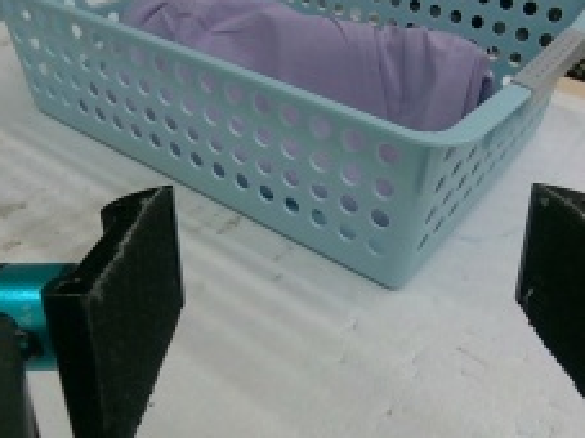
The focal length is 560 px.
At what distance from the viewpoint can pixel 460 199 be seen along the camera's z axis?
0.26m

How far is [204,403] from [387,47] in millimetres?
193

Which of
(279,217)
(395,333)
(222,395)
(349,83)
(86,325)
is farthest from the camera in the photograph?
(349,83)

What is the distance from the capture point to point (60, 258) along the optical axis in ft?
0.85

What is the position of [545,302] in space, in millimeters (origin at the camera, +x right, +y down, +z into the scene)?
(46, 15, 99)

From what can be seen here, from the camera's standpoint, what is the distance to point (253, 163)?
10.07 inches

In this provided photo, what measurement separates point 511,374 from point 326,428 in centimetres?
7.7

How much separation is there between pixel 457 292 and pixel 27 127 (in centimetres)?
27.3

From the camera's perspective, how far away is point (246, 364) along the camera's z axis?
0.21 metres

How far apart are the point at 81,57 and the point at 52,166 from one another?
63 mm

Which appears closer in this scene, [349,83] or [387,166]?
[387,166]

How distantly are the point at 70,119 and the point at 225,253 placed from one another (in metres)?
0.15

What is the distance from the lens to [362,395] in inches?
8.01

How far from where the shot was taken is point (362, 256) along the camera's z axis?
0.25 meters

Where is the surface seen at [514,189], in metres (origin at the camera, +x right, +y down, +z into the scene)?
(0.124, -0.016, 0.312)

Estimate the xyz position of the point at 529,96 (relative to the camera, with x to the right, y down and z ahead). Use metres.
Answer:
(0.094, -0.048, 0.221)

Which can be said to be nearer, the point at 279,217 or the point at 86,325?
the point at 86,325

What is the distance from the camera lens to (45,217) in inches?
11.10

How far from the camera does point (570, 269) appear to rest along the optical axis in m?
0.09

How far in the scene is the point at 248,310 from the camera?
9.32 inches

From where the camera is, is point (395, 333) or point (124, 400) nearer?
point (124, 400)

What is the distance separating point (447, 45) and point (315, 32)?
0.07 meters

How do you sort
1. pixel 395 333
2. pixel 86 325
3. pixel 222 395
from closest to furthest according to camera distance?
pixel 86 325
pixel 222 395
pixel 395 333
